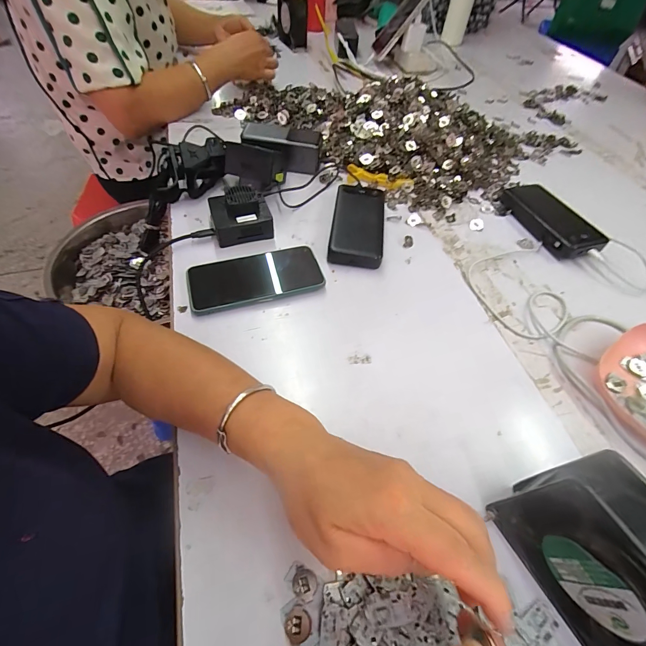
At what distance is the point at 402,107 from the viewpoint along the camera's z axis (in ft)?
1.990

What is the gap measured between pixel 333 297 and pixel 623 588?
332 mm

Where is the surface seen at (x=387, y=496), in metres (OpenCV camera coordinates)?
(0.033, 0.090, 0.175)

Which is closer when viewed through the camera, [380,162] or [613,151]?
[380,162]

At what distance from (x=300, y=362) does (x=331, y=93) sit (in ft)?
2.231

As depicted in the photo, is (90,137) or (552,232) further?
(90,137)

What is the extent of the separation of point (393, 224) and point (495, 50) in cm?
100.4

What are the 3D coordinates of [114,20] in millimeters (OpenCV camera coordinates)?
(-346, -501, 561)

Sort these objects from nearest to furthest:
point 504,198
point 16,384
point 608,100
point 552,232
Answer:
point 16,384, point 552,232, point 504,198, point 608,100

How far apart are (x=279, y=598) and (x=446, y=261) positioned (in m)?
0.421

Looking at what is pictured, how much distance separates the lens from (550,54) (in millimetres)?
1048

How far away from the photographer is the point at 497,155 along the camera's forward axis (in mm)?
651

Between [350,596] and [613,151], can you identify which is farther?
[613,151]

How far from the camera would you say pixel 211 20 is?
0.830m

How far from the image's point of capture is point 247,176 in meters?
0.501

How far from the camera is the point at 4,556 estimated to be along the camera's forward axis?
0.603 ft

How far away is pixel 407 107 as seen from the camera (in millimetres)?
604

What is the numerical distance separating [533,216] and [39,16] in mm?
838

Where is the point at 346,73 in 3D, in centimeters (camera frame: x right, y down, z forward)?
(6.1, -63.9, 86.8)

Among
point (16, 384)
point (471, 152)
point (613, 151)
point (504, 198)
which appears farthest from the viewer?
point (613, 151)

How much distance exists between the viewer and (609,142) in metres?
0.730

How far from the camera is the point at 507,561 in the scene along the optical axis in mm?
269

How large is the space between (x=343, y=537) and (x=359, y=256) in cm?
33.3
